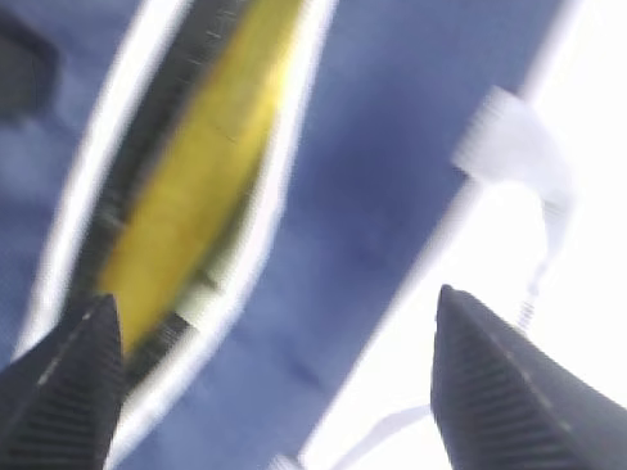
By my estimate, the surface at <55, 353> is 93 mm from the camera.
In this image, the depth of the surface at <549, 373> is roughly 91 mm.
The estimated depth of the surface at <34, 100> from the camera is 175 mm.
Going straight from the surface at <492, 460> to the surface at <103, 63> covers 141 mm.
